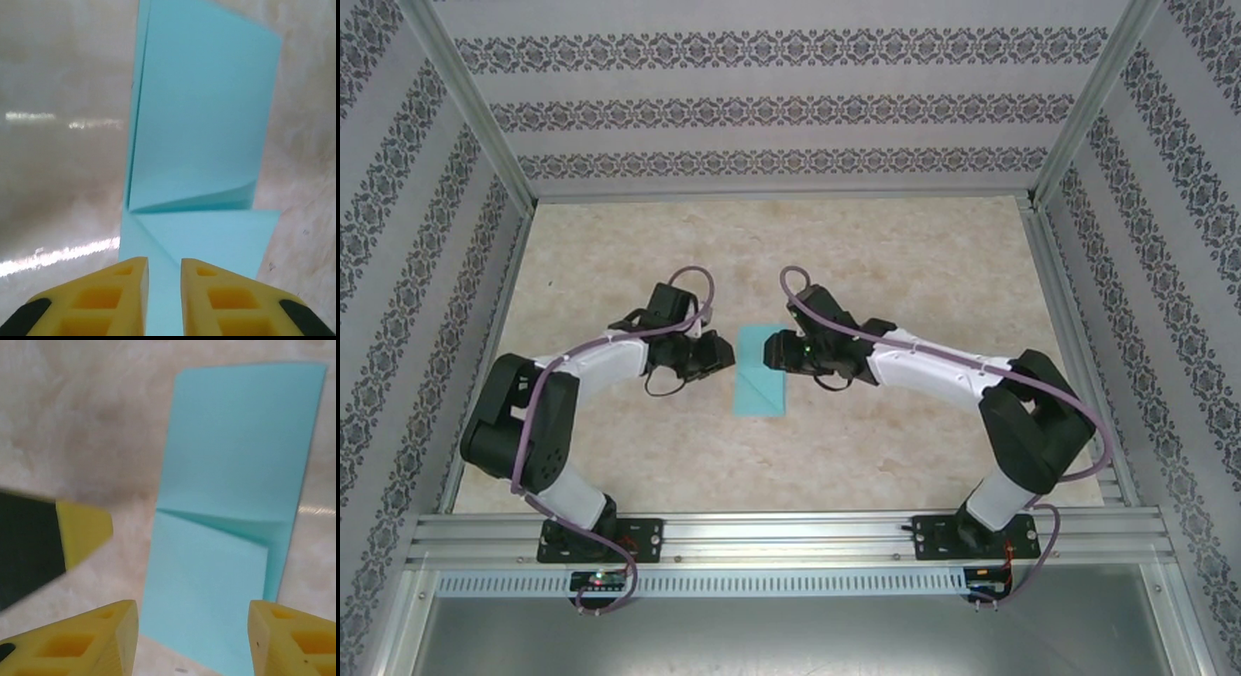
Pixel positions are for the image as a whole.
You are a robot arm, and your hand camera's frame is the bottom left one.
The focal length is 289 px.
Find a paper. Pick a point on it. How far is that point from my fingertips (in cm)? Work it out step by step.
Where the fingertips would meet: at (194, 613), depth ≈ 9.3 cm
Paper: at (239, 466), depth ≈ 17.5 cm
Ahead = object depth - fingertip depth = 17.5 - 9.3 = 8.2 cm
Right of the fingertips ≈ 2.8 cm
Down from the fingertips ≈ -5.9 cm
Distance = √(ahead² + right² + down²) = √(8.2² + 2.8² + (-5.9)²) = 10.5 cm
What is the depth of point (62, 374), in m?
0.254
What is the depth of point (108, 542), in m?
0.227
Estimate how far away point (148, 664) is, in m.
0.208
